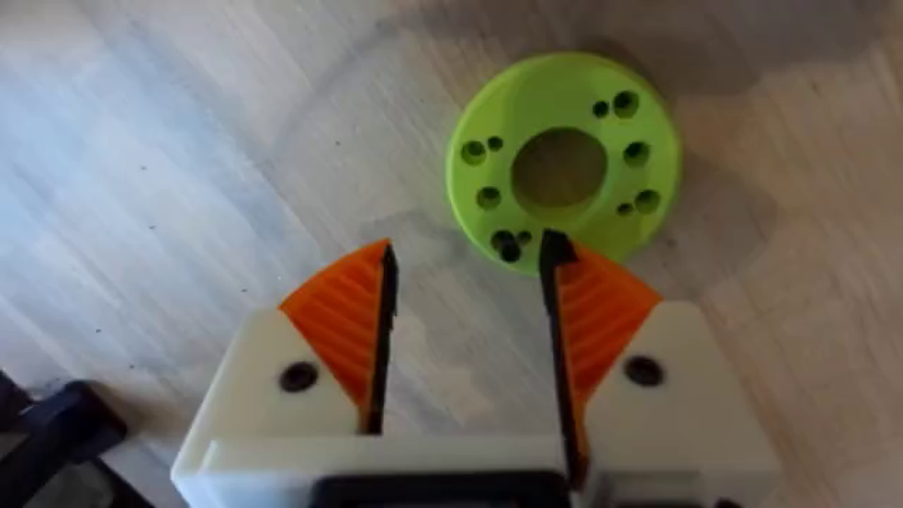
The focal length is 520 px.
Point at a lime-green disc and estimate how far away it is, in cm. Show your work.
Position in the image: (566, 91)
Edge pixels: (447, 177), (679, 143)
Apparent size = √((679 − 447)² + (177 − 143)²) = 234 px
Physical size ≈ 8.8 cm
Depth = focal length × physical size ÷ apparent size = 520 × 8.8 ÷ 234 = 19.6 cm
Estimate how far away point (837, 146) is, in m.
0.205
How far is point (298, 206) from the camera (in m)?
0.239
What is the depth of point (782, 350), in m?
0.240
